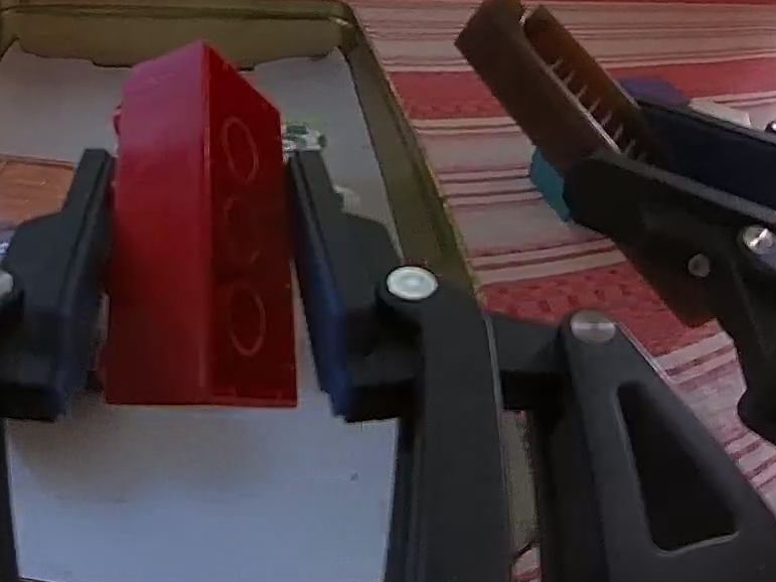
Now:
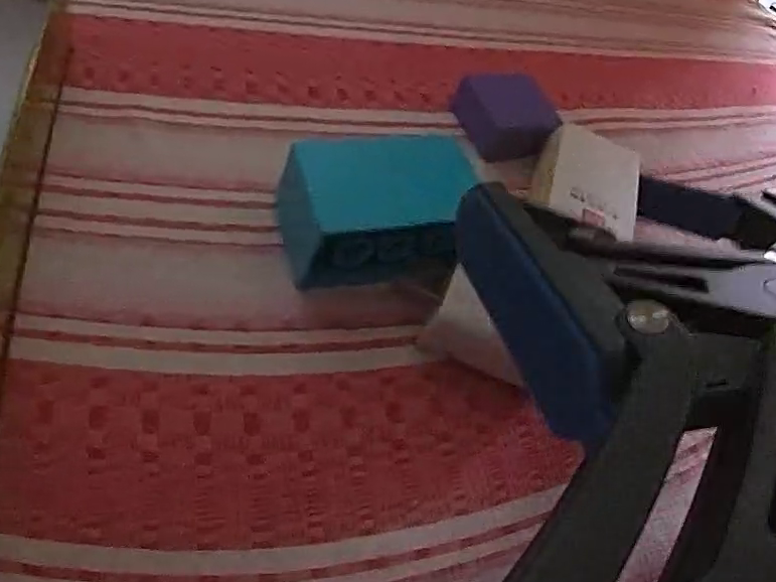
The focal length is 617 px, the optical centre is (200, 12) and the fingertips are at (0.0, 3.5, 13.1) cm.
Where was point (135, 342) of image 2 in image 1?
[484, 266]
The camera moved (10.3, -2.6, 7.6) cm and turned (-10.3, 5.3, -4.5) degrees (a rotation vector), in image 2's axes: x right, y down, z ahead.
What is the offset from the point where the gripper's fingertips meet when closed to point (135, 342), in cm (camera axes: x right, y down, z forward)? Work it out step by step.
In image 1: (484, 266)
Lens distortion: too large to triangulate
Depth ≈ 15.9 cm
Right of the camera ≈ -1.9 cm
Down from the camera ≈ 9.5 cm
From the fingertips = (right, down, depth) - fingertips = (-1.9, 9.5, 15.9) - (0.0, 3.5, 13.1) = (-1.9, 6.0, 2.8) cm
Would the fingertips close on that exact spot? no
